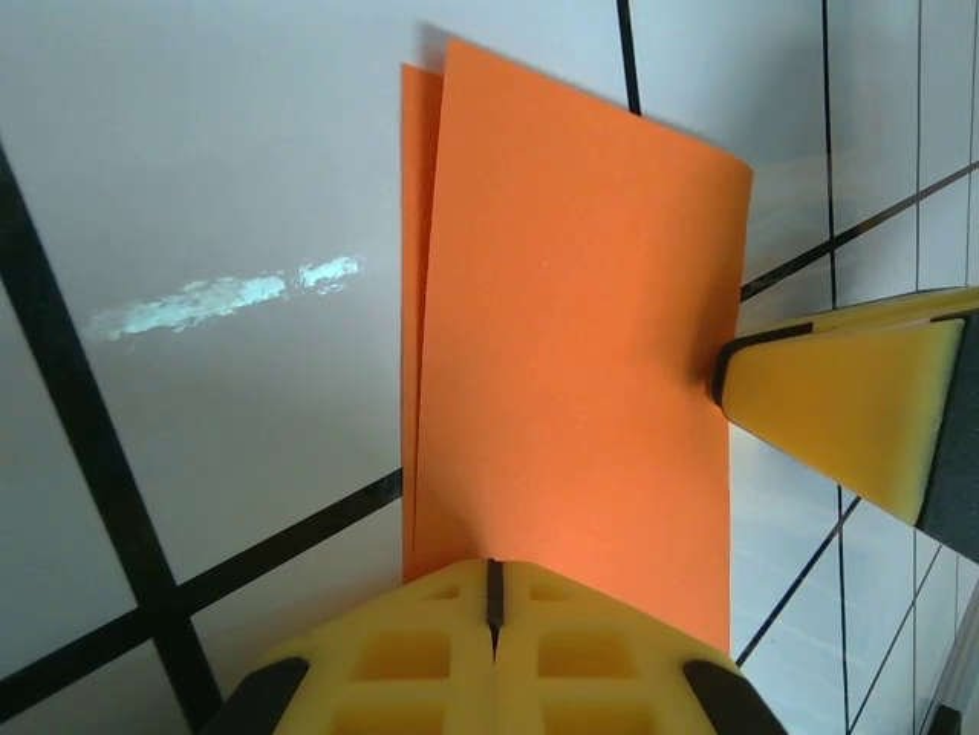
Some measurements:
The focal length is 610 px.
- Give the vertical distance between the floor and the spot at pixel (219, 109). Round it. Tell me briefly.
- It's 0 inches up.
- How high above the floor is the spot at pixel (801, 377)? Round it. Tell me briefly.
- Its height is 1 inch.
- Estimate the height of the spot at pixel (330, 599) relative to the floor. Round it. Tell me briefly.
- Its height is 0 inches.
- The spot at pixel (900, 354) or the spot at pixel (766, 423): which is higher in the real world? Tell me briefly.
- The spot at pixel (900, 354) is higher.
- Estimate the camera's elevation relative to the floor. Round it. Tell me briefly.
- It's 3 inches up.
